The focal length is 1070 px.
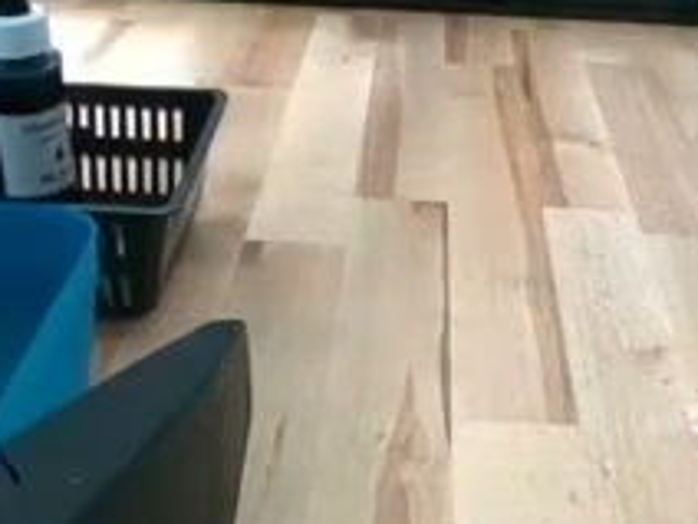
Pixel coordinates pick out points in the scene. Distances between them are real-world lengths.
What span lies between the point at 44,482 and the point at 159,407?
1.4 cm

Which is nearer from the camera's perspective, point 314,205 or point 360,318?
point 360,318

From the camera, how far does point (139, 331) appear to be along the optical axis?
40.3cm

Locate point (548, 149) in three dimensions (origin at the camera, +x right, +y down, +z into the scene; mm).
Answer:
(103, -58, 544)

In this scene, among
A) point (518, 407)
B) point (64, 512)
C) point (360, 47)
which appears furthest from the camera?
point (360, 47)

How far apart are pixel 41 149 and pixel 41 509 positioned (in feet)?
1.259

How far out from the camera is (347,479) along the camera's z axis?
0.338 m

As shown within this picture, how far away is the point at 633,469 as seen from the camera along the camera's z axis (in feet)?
1.124

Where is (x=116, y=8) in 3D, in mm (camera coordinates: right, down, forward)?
(-158, -174, 728)

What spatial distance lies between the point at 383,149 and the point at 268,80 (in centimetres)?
11.5

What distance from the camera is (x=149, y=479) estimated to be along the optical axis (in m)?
0.079

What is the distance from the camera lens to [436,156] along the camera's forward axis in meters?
0.538

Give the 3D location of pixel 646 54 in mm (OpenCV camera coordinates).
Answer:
(193, -134, 670)

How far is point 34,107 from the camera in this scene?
42.2 cm

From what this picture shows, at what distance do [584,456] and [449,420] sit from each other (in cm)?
4.6

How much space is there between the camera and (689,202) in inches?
19.68

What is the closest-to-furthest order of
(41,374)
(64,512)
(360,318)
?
(64,512)
(41,374)
(360,318)

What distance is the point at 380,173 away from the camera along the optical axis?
0.518 meters

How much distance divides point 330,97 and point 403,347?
0.238 m

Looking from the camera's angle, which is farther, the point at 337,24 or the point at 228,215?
the point at 337,24

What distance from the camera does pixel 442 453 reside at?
348 mm

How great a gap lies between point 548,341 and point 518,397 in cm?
3.8

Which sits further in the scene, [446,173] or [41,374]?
[446,173]
